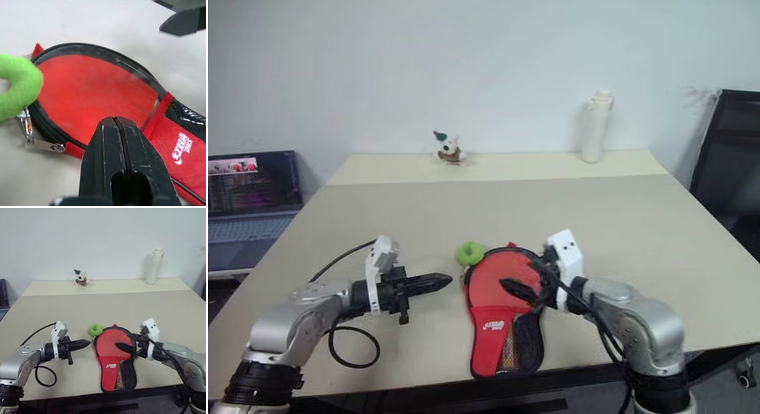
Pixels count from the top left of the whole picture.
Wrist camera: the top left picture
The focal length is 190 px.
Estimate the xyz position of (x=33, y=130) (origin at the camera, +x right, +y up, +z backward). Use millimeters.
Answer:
(-62, -25, -165)

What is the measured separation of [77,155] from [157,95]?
137mm

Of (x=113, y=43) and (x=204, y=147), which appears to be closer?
(x=204, y=147)

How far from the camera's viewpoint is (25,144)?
156 millimetres

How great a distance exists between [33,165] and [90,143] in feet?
0.31

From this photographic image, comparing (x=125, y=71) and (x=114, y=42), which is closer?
(x=125, y=71)

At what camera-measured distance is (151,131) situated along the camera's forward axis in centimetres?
19.3

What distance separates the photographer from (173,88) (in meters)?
0.30

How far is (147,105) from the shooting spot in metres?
0.23

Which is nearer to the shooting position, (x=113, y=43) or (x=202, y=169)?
(x=202, y=169)

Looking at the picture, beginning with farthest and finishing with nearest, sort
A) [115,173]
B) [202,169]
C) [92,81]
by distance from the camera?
[92,81], [202,169], [115,173]

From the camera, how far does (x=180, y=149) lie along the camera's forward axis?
0.603 feet

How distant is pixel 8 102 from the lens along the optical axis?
15.1 cm

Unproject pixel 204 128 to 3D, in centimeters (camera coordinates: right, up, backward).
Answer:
(11.8, -3.0, -21.9)

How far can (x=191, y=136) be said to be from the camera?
0.20 metres

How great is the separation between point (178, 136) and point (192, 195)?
0.187 feet

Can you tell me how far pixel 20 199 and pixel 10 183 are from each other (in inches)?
0.55

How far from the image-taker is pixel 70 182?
0.484 feet

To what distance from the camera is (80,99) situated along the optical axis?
0.20 meters

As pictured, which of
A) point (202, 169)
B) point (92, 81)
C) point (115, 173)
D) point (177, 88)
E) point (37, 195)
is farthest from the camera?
point (177, 88)

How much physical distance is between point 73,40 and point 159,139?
0.20 meters

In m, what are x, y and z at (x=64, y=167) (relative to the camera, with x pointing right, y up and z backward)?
(-0.032, -0.054, -0.154)

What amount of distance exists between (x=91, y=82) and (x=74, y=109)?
0.05 metres
